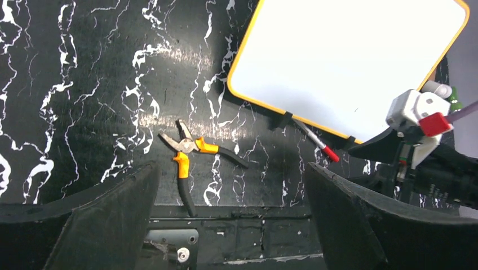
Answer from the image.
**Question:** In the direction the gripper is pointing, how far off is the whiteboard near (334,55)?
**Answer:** 27 cm

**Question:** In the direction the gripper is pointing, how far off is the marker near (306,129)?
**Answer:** 22 cm

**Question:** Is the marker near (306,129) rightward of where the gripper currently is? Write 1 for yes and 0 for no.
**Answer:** 1

